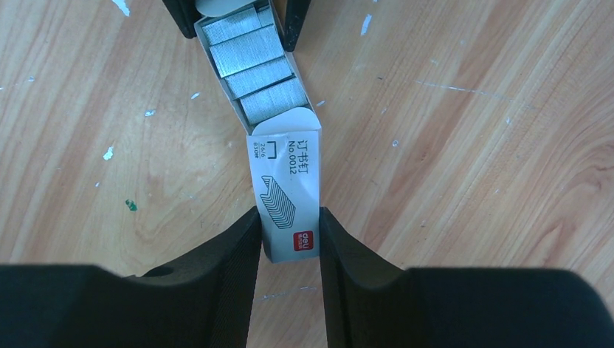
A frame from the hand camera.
How far into the scene is the point at <200, 325>, counting from the camera, in mm? A rough figure will do. The camera is separated from the point at <200, 325> by 60 millimetres.
How far into the scene is the point at <226, 125>, counting from the camera, in mm? A rough figure will do. The camera is separated from the point at <226, 125> by 141 millimetres.
How far into the scene is the point at <59, 173>, counting from the camera, in mm? A rough figure will do. The camera is separated from the point at <59, 173> by 138 millimetres.
How far into the scene is the point at <195, 196>, counting from the camera, in mm? A rough figure will do. The camera is separated from the point at <195, 196> by 147 millimetres.
How far into the scene is the point at <429, 62>, counting from the camera, in mm? A rough figure will do. The camera is separated from the point at <429, 62> by 143 millimetres.
How far into the scene is the point at <195, 131>, counting from the camera, in mm? A rough figure will do. The camera is separated from the point at <195, 131> by 140 millimetres.
